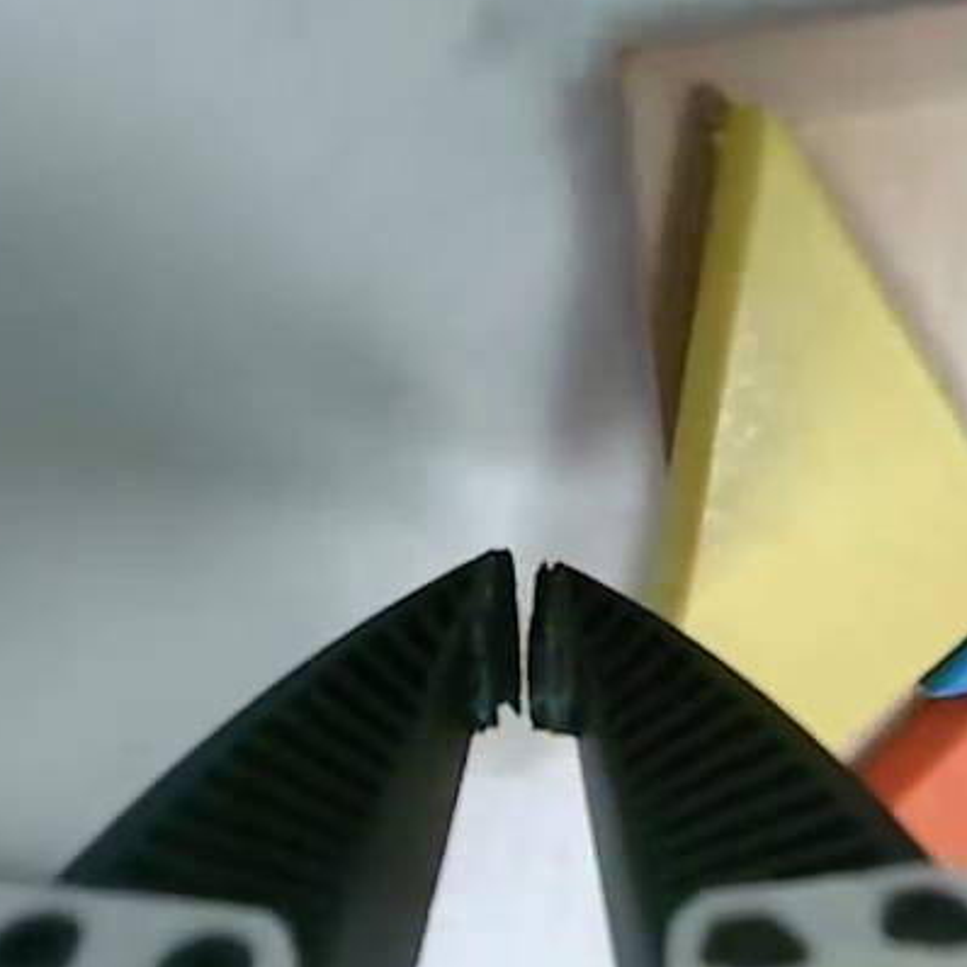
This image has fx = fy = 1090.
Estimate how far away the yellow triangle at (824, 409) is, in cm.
12.8
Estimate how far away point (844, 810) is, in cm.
8.8
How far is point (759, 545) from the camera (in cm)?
13.1
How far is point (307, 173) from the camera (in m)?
0.12
